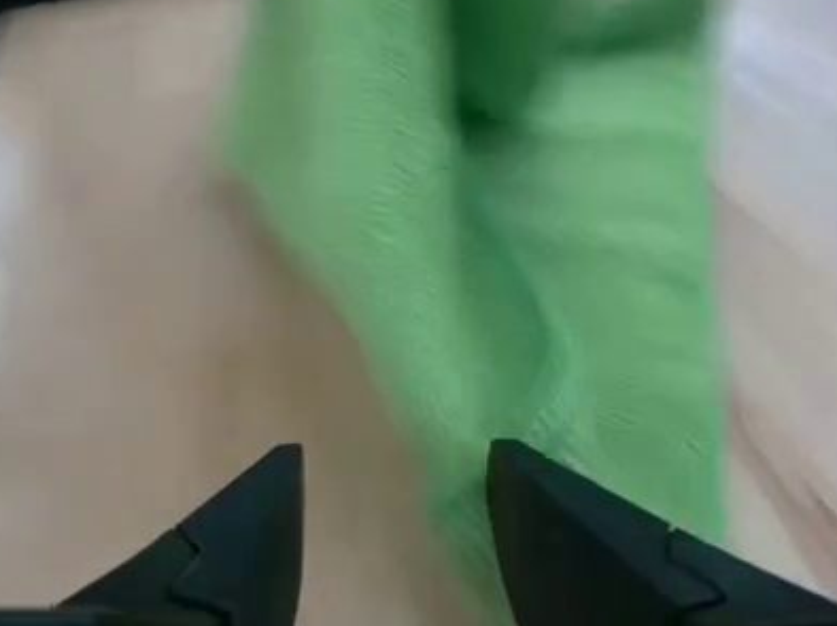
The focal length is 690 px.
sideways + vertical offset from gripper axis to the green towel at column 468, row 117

3.8cm to the right and 4.8cm up.

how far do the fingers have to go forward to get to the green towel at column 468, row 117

Around 15.6cm.

